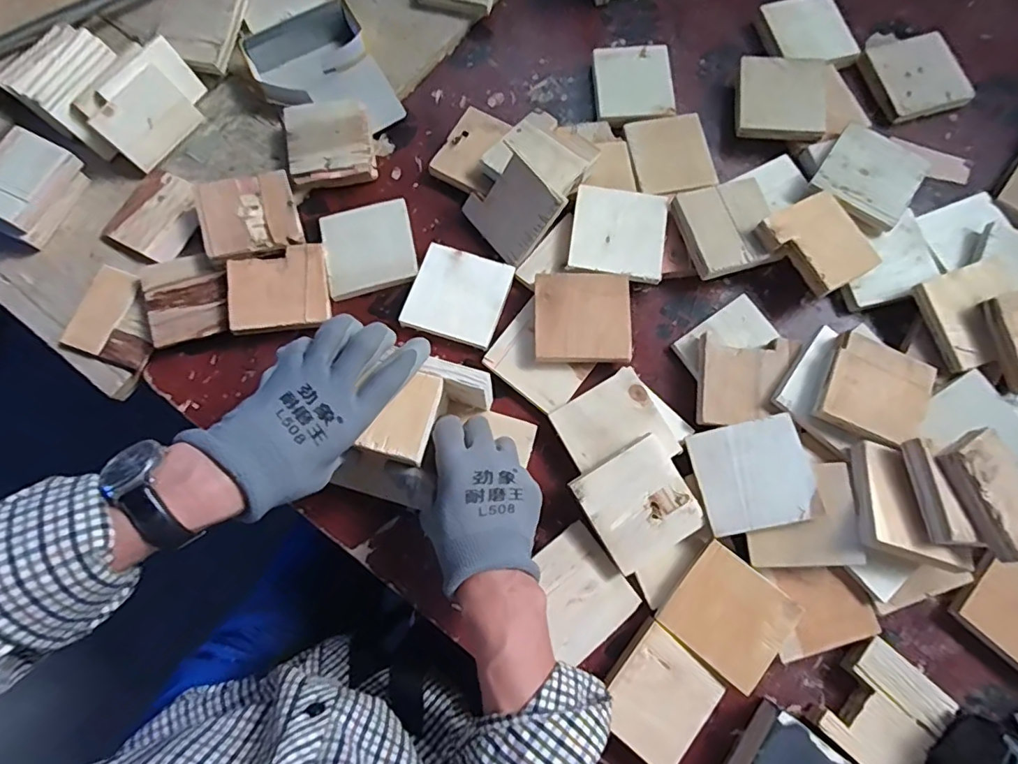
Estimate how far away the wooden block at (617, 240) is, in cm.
54.1
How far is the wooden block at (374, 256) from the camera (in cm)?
55.5
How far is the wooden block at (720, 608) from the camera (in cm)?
45.1
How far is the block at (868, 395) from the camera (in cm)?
47.5
